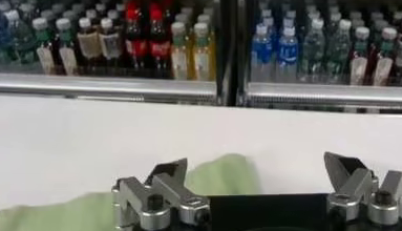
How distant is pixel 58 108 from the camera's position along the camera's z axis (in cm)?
33.2

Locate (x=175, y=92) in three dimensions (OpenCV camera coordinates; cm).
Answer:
(-7.4, -7.2, 110.0)

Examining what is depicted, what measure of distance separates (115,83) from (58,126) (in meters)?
0.839

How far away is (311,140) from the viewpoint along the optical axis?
10.78 inches

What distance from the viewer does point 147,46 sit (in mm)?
1102

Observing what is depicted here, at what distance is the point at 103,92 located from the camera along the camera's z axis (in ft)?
3.727

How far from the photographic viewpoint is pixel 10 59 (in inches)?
47.23

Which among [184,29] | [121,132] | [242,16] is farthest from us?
[184,29]

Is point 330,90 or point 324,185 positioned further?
point 330,90

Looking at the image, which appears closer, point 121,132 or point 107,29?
point 121,132

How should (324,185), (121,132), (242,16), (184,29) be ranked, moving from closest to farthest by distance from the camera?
(324,185) → (121,132) → (242,16) → (184,29)

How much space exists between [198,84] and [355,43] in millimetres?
494

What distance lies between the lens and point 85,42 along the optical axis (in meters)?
1.117

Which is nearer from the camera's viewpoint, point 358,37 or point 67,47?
point 358,37

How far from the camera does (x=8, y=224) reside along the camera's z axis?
0.773ft

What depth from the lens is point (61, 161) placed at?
277 millimetres

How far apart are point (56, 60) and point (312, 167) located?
1.101m

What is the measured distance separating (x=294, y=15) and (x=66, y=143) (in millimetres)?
930

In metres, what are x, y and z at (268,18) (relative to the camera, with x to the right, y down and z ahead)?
(0.213, -0.308, 1.067)

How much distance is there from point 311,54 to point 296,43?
5.8 cm

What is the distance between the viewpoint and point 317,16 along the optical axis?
100.2 centimetres

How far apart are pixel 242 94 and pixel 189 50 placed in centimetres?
21.3

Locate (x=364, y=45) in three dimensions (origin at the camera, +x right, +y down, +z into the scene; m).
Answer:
(0.484, -0.206, 0.963)
